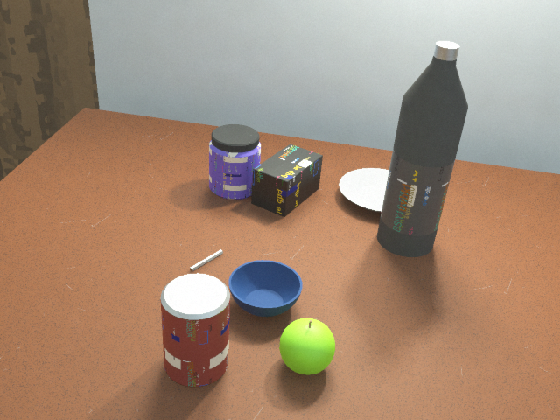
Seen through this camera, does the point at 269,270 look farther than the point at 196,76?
No

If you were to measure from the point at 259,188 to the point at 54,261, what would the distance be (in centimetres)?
33.0

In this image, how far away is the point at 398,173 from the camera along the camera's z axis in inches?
34.01

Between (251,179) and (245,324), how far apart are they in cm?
30.2

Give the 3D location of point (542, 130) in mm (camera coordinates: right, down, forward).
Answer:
(528, -159, 1231)

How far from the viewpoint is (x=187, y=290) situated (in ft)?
2.163

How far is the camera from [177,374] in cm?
67.8

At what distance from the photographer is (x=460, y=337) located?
784 millimetres

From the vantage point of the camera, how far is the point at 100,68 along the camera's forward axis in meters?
1.334

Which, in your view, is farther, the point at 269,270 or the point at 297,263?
the point at 297,263

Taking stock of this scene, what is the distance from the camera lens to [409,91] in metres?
0.822

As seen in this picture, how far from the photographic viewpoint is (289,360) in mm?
689

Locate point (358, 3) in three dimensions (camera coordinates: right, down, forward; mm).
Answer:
(149, -392, 1164)

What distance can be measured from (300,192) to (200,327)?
41.9 cm

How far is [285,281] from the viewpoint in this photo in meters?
0.826

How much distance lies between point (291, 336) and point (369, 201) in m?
0.406

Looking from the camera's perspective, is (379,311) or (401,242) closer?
(379,311)

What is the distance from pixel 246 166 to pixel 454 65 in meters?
0.362

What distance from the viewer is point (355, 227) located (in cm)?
97.7

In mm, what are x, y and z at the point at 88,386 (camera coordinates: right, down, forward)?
(-212, 196, 679)

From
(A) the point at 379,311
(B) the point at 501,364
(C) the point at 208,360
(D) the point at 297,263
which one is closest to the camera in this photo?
(C) the point at 208,360

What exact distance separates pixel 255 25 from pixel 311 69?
143mm

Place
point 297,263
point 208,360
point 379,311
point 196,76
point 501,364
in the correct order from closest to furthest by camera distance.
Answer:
point 208,360, point 501,364, point 379,311, point 297,263, point 196,76
